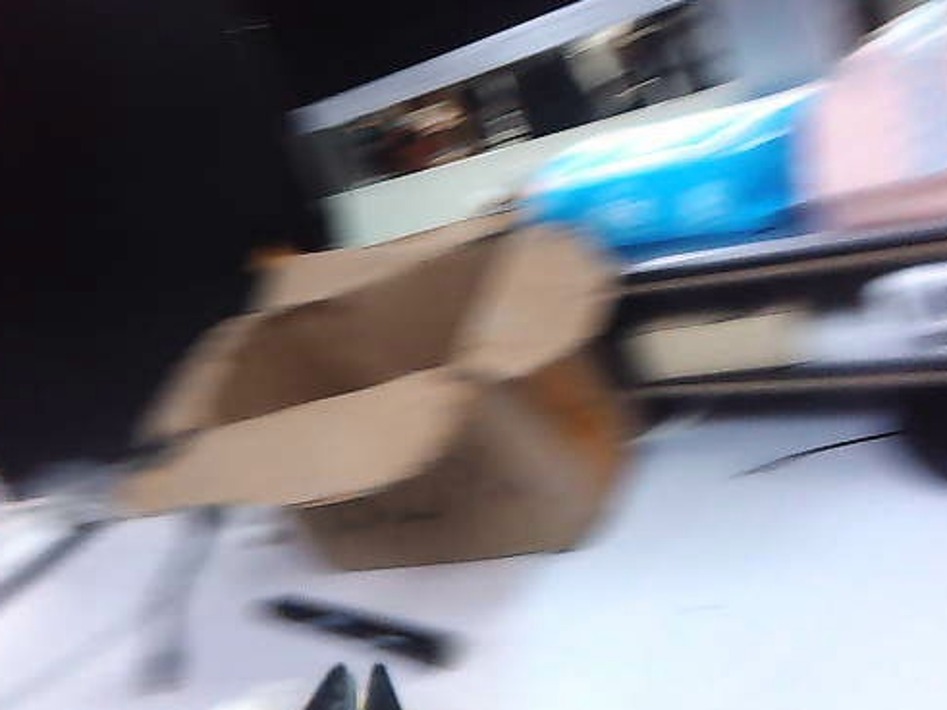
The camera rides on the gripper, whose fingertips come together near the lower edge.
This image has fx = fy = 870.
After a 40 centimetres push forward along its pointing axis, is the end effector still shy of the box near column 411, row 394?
no
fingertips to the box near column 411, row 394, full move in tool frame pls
1.2 centimetres to the left; 14.8 centimetres down; 26.1 centimetres forward
